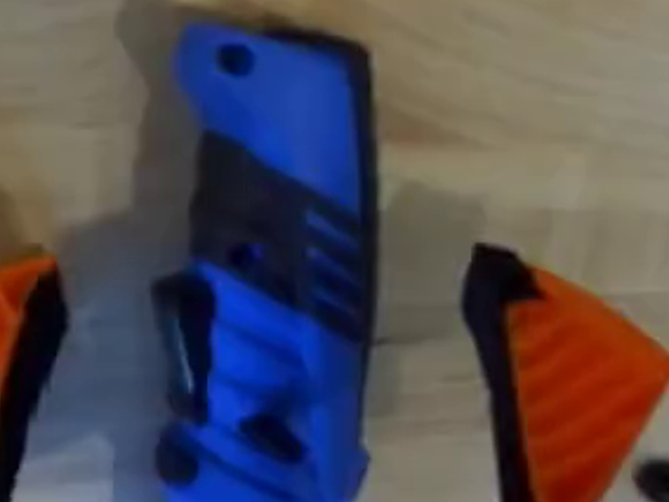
Pixel [641, 434] vs pixel [88, 31]: is the first one nearer the camera? Reply YES or NO.
YES
How far from the camera would you say pixel [154, 119] is?
19.0 cm from the camera.
Which sits further from the lens, pixel [246, 484] or pixel [663, 201]?
Pixel [663, 201] is the more distant one.
Now find how far pixel [248, 206] is from pixel [154, 119].
Around 3.7 cm, point to point.
distance from camera to pixel [248, 206]?
Somewhere near 17.0 cm.
I'd like to know the distance between pixel [641, 434] and pixel [246, 484].
Somewhere around 8.9 cm.
What distance separates pixel [67, 22] from the camera?
Maybe 17.4 cm.
